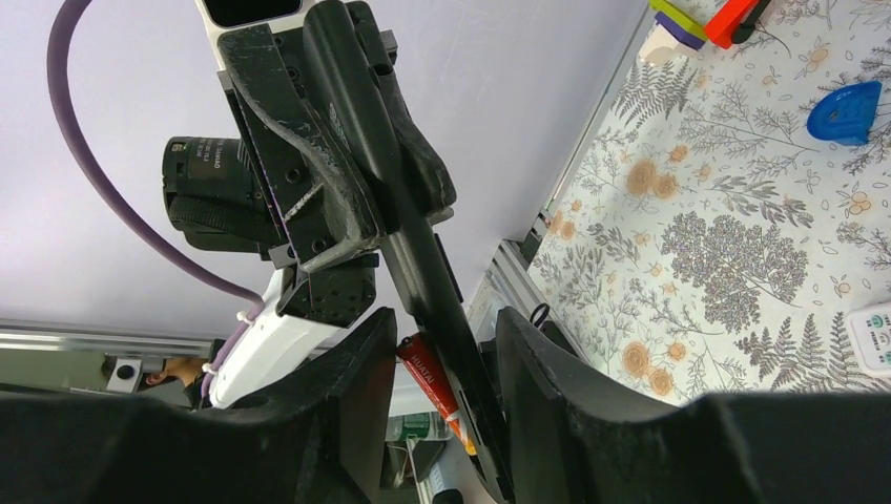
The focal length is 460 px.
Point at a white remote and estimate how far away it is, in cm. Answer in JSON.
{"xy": [867, 319], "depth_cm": 32.0}
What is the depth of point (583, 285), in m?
0.62
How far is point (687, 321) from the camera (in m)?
0.47
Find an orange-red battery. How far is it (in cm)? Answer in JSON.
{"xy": [418, 357], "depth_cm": 13.4}
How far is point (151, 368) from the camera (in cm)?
75.1
